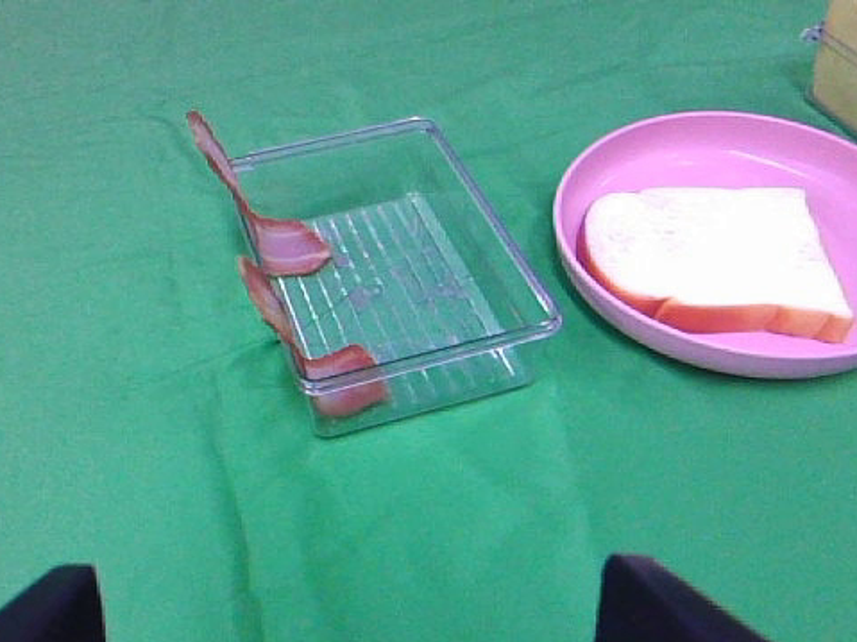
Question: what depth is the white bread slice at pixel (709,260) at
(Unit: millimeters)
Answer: 483

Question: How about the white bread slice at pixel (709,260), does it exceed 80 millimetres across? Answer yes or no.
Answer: Yes

